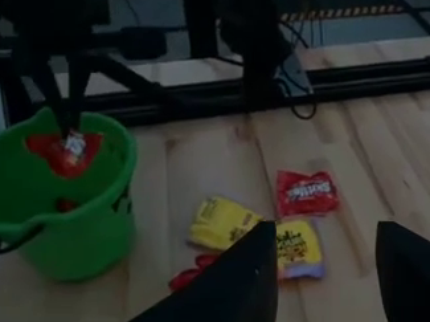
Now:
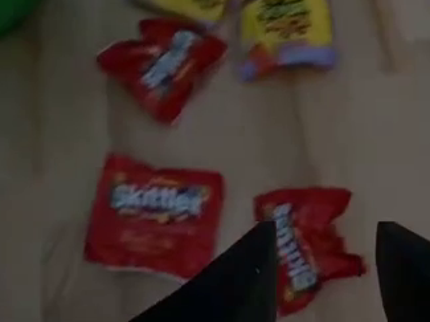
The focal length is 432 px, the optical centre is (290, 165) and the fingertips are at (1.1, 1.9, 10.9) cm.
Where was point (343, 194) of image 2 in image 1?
out of view
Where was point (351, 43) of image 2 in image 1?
[334, 260]
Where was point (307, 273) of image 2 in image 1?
out of view
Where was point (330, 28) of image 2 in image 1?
[320, 251]
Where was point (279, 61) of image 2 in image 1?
[288, 275]
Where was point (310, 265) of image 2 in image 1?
out of view
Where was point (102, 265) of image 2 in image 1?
out of view
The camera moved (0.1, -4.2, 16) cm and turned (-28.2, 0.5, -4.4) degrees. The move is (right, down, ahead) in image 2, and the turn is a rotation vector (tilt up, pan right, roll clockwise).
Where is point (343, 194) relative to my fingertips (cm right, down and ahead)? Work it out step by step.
Match in image 1: out of view, so can't triangulate
Estimated depth ~ 27.4 cm
Right of the camera = (x - centre x) * depth / focal length = (343 - 290) * 27.4 / 432 = 3.4 cm
Down from the camera = (y - centre y) * depth / focal length = (194 - 165) * 27.4 / 432 = 1.8 cm
Offset = (right, down, depth) - fingertips = (3.4, 1.8, 27.4) - (1.1, 1.9, 10.9) = (2.3, -0.1, 16.5) cm
Between the fingers? no
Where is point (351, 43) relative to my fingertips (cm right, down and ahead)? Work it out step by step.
Match in image 1: (334, 260)
Lens distortion: small
Corrected for the turn = (334, 260) rotated by (28.2, -0.5, 4.4) degrees = (332, 46)
Parallax in x = 332 - 351 = -19 px
Pixels from centre = 332 - 290 = 42 px
Depth = (focal length * move right - pixels from centre * move ahead) / parallax = (432 * 0.1 - 42 * 16) / (-19) = (43.2 - 672) / (-19) = -628.8 / (-19) = 33.1 cm
Right of the camera = (x - centre x) * depth / focal length = (351 - 290) * 33.1 / 432 = 4.7 cm
Down from the camera = (y - centre y) * depth / focal length = (43 - 165) * 33.1 / 432 = -9.3 cm
Offset = (right, down, depth) - fingertips = (4.7, -9.3, 33.1) - (1.1, 1.9, 10.9) = (3.6, -11.2, 22.2) cm
Between the fingers? no
